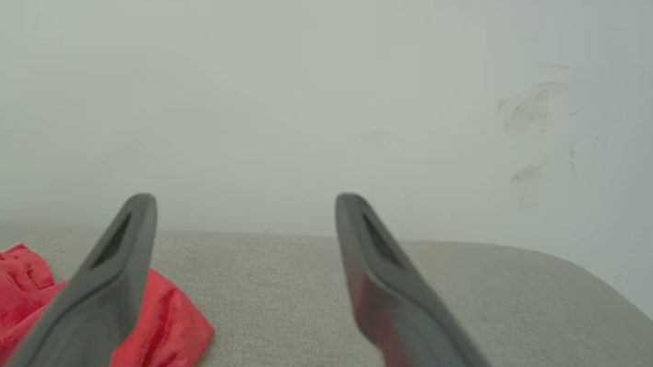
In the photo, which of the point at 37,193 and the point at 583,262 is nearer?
the point at 37,193

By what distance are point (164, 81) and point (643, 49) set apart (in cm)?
60.5

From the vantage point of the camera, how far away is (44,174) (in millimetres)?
590

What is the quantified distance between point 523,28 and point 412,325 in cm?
60.5

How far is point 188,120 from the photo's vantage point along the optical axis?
0.59 metres

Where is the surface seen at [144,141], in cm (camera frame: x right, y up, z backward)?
(-25.1, 5.9, -59.1)

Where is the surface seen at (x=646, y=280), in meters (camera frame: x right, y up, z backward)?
(0.475, -0.146, -0.762)

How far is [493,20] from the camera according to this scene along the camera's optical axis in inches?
23.28

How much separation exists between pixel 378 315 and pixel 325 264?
345 mm

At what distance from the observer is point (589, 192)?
0.69m

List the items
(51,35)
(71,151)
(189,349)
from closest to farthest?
(189,349) → (51,35) → (71,151)

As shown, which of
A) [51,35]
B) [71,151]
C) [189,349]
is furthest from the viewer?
[71,151]

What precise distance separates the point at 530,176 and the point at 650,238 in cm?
21.8

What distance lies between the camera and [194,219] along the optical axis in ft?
2.11

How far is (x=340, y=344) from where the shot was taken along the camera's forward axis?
0.32 meters

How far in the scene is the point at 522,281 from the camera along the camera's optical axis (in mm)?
453

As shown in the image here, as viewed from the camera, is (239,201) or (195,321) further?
(239,201)

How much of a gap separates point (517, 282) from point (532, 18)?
13.20 inches

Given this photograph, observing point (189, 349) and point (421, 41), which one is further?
point (421, 41)

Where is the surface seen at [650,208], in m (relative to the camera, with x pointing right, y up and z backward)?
(0.451, -0.036, -0.715)

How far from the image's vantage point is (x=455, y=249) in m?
0.50

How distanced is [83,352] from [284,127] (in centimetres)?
55.3

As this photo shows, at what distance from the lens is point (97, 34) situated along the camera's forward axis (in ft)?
1.75
